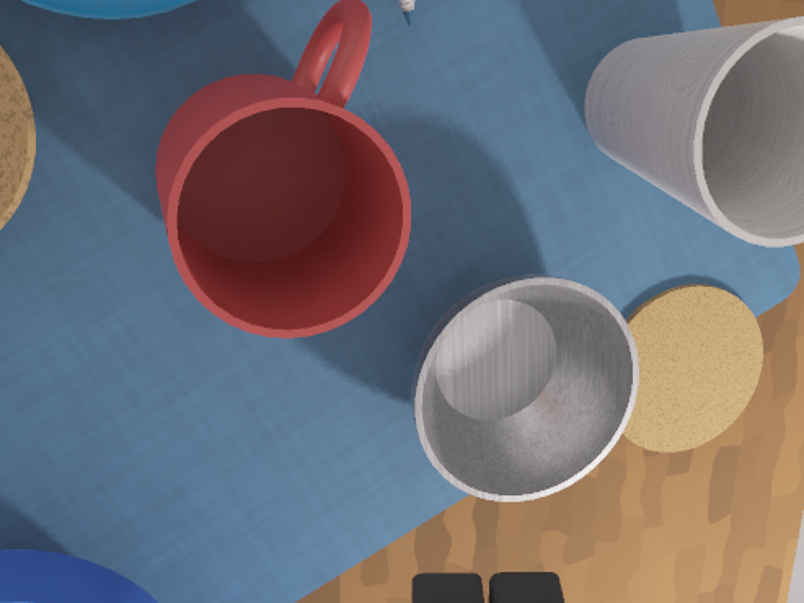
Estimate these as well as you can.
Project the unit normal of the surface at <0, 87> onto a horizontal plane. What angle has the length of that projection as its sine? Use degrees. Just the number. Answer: 48
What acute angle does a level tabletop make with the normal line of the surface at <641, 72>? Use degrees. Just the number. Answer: 6
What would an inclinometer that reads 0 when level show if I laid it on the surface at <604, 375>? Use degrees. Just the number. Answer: 66
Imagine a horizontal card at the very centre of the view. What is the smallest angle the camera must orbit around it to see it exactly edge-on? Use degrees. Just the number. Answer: 66
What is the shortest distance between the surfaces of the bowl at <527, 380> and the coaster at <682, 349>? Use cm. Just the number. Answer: 2.1
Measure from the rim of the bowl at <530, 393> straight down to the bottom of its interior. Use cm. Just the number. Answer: 4.0
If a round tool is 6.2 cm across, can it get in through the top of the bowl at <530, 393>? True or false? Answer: true
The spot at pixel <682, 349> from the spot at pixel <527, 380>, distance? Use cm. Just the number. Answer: 8.4
